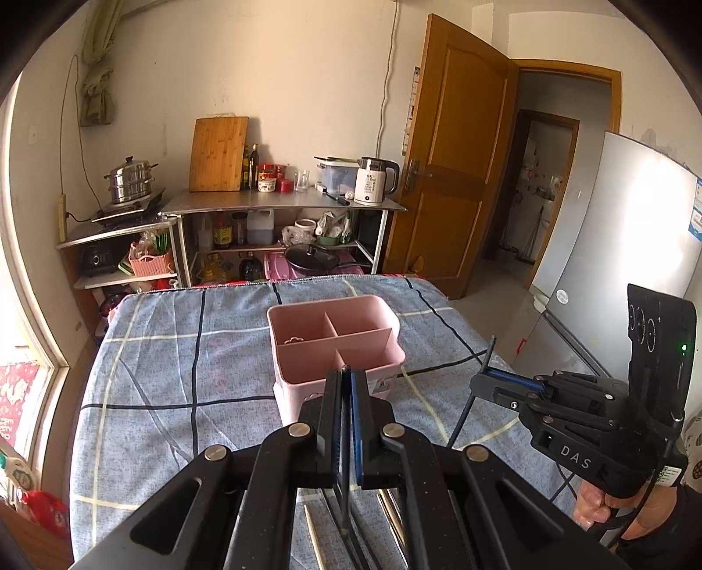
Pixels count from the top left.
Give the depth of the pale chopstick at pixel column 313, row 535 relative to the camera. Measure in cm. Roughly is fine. 21 cm
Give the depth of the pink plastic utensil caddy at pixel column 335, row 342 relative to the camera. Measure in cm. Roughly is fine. 31 cm
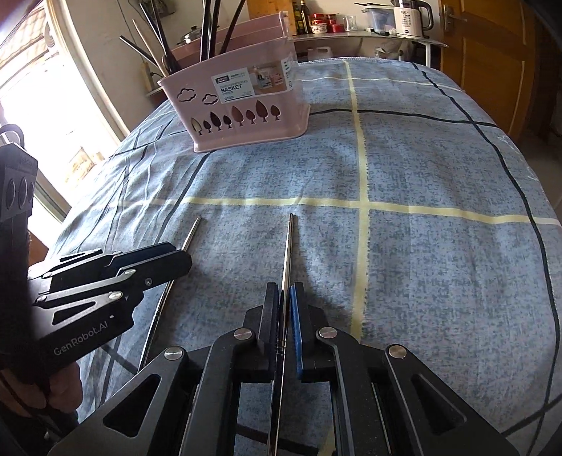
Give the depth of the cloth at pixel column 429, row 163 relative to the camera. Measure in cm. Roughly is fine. 15 cm
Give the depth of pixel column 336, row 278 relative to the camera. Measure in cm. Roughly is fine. 12 cm
